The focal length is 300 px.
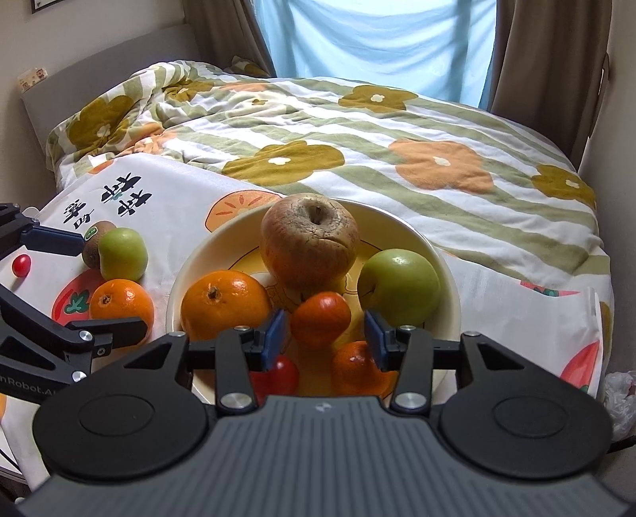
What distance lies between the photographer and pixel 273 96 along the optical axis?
106.7cm

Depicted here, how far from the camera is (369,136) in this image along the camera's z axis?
0.800 metres

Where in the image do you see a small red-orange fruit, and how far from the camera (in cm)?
[320, 320], 15.0 cm

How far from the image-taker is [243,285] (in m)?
0.176

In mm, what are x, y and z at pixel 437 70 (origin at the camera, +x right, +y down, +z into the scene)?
(567, -852, 1184)

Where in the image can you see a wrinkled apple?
(310,242)

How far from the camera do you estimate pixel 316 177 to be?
64.0 cm

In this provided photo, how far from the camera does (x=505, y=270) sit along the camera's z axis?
1.475 feet

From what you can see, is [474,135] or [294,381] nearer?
[294,381]

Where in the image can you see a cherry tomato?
(20,265)

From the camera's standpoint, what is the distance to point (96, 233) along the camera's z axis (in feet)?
0.791

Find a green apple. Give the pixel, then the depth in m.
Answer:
[122,254], 0.216 m

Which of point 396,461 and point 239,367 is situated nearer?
point 396,461

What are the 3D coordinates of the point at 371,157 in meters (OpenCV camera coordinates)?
(0.126, -0.221, 0.715)

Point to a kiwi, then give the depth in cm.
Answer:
(94,243), 23.4 cm

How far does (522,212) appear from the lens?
563 mm

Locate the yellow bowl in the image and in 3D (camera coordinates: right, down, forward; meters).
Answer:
[445,274], at (0.087, 0.020, 0.196)

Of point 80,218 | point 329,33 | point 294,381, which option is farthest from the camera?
point 329,33

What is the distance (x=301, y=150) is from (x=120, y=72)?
1.142m

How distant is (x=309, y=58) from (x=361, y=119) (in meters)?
0.841

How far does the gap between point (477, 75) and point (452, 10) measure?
1.129 ft

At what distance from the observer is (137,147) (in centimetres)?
89.6

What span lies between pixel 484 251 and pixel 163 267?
50.4 cm
